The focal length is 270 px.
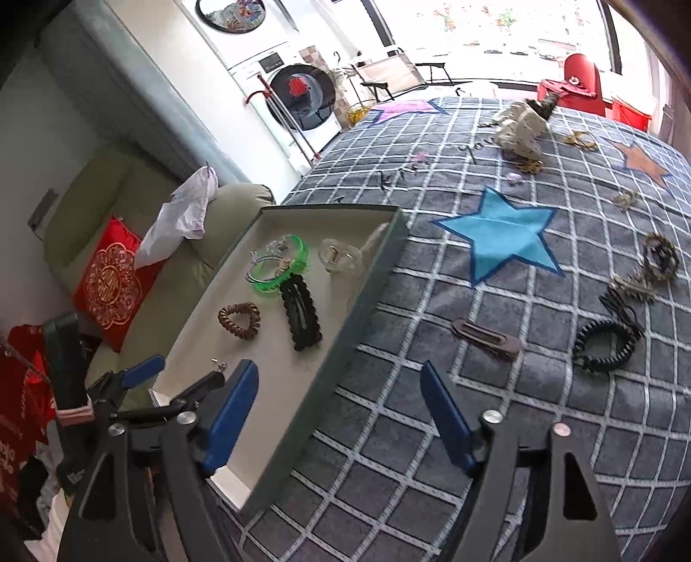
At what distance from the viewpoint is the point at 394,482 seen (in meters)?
0.144

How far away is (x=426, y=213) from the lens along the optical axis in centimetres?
25.9

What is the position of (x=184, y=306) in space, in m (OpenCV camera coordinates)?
(-0.370, 0.027, 0.562)

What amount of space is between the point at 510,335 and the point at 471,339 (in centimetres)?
3.1

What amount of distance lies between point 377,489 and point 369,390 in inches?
2.97

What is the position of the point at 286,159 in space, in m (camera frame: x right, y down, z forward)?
(-0.259, -0.677, 1.185)

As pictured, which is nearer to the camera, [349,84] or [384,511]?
[384,511]

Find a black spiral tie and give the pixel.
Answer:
[607,346]

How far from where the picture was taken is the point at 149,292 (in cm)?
72.3

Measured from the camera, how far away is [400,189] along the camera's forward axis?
0.976 ft

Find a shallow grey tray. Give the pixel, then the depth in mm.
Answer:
(371, 276), 206 mm

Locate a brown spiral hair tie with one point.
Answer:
(239, 320)

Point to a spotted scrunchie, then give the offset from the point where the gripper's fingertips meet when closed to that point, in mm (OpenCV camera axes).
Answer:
(523,126), offset (219, -238, 80)

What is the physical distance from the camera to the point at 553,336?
0.476 ft

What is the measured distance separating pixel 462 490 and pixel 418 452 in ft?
0.140

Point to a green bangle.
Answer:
(281, 263)

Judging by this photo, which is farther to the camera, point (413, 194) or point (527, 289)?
point (413, 194)

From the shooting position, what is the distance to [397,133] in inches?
15.21

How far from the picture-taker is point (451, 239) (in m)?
0.227

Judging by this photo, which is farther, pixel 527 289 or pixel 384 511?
pixel 527 289

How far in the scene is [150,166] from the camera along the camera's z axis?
2.714 ft

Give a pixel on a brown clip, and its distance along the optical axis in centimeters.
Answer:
(485, 340), 16.7 centimeters

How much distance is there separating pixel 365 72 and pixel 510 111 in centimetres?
142.1
